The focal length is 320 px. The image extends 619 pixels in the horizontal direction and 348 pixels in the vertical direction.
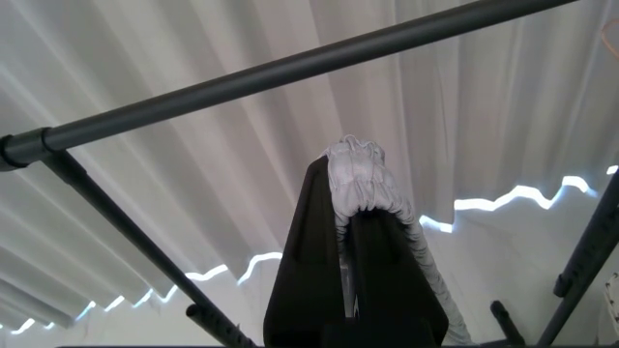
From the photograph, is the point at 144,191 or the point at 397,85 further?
the point at 144,191

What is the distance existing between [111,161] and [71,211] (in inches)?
11.35

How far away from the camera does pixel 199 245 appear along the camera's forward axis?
4.467 feet

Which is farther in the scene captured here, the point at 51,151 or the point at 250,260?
the point at 250,260

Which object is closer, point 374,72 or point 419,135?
point 374,72

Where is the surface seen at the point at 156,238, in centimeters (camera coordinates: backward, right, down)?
(-131.2, -64.3, 26.7)

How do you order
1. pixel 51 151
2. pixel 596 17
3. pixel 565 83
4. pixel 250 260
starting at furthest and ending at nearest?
pixel 250 260, pixel 565 83, pixel 596 17, pixel 51 151

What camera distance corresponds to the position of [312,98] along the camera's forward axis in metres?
0.987

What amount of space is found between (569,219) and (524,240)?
0.207 metres

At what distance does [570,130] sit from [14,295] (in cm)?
234.4

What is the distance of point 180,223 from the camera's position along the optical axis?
4.164 ft

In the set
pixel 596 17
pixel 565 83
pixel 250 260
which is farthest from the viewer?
pixel 250 260

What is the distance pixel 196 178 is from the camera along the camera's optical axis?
113.8 cm

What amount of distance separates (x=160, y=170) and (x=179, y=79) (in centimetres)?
34.2

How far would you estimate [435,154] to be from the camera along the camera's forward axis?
45.44 inches

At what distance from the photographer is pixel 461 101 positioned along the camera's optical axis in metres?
1.043

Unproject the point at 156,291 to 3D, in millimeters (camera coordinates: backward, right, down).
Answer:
(-1495, -735, 561)

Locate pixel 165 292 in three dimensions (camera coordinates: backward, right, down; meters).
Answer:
(-1.472, -0.677, 0.556)

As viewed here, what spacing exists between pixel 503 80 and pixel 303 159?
707 millimetres

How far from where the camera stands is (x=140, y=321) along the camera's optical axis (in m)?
1.406

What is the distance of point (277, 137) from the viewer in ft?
3.428

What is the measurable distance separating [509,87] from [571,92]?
216 millimetres

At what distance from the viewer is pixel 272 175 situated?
1.153 meters
